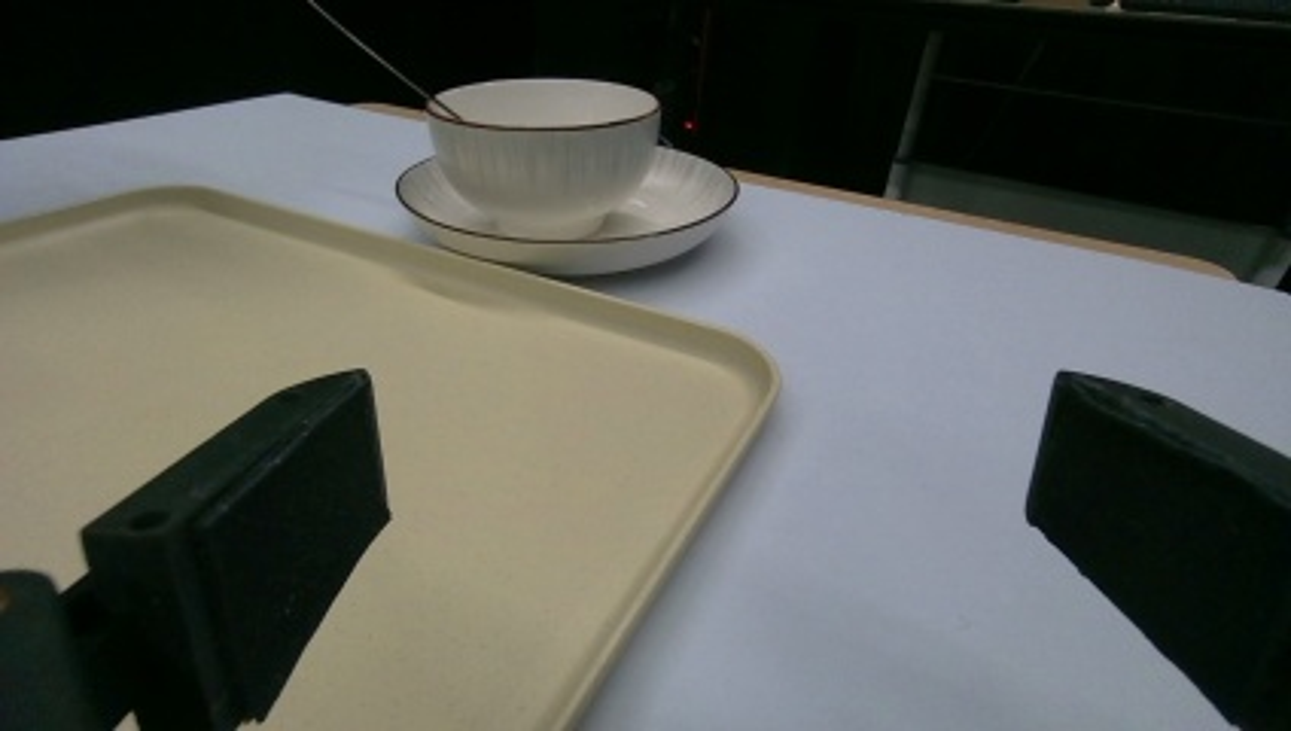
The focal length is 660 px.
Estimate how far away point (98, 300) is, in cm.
28.0
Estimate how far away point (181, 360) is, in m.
0.244
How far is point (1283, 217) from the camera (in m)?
1.281
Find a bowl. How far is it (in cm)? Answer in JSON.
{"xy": [543, 153], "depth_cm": 28.1}
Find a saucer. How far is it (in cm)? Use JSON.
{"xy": [625, 248], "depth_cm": 29.2}
